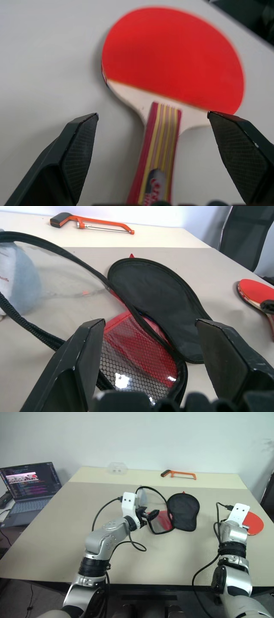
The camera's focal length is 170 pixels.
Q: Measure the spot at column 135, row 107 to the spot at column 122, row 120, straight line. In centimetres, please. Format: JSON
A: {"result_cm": 2.8}
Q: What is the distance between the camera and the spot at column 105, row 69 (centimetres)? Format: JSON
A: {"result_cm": 15.1}
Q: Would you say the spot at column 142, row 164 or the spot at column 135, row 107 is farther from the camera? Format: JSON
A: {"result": "spot at column 135, row 107"}
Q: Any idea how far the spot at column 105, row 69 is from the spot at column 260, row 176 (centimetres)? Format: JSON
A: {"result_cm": 12.8}
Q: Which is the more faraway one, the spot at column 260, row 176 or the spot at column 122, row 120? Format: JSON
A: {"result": "spot at column 122, row 120"}
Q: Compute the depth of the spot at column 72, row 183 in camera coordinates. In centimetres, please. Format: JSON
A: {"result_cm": 6.7}
